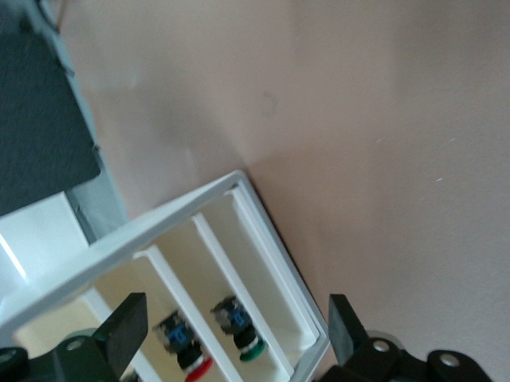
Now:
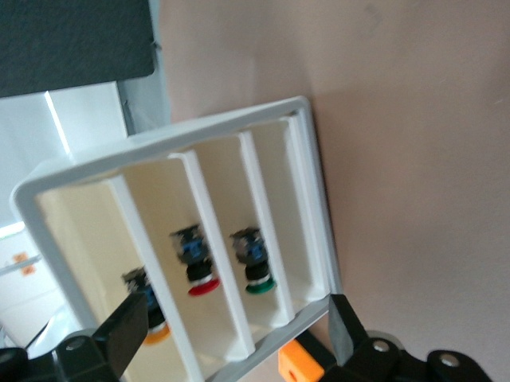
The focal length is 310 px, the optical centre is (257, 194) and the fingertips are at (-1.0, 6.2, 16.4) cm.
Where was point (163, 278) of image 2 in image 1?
[156, 375]
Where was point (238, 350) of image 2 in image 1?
out of view
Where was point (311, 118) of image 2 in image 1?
[250, 186]
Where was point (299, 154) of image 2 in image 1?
[250, 218]
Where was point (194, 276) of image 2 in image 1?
[186, 362]
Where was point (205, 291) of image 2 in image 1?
[201, 374]
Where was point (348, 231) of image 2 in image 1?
[314, 271]
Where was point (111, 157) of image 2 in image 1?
[81, 273]
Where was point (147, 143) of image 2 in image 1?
[112, 250]
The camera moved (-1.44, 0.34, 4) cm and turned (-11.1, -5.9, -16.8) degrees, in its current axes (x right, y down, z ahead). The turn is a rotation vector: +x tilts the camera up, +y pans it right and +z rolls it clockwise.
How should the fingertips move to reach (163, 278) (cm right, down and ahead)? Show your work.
In image 1: (156, 375)
Lens distortion: small
With the camera's turn undone = (156, 375) rotated by (11.1, 5.9, 16.8) degrees = (162, 271)
Disparity in y = 271 - 278 = -7 px, too small to triangulate
Depth ~ 28.8 cm
Right of the camera = (x - centre x) * depth / focal length = (163 - 257) * 28.8 / 310 = -8.7 cm
Down from the camera = (y - centre y) * depth / focal length = (278 - 194) * 28.8 / 310 = 7.8 cm
From the fingertips = (right, down, depth) - fingertips = (-8.7, 7.8, 28.8) - (-1.0, 6.2, 16.4) = (-7.7, 1.6, 12.4) cm
Between the fingers? no
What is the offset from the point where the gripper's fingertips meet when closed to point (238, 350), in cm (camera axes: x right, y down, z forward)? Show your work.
In image 1: out of view, so can't triangulate
Depth ~ 36.1 cm
Right of the camera ~ -2.2 cm
Down from the camera ~ 18.4 cm
From the fingertips = (right, down, depth) - fingertips = (-2.2, 18.4, 36.1) - (-1.0, 6.2, 16.4) = (-1.2, 12.2, 19.7) cm
Between the fingers? no
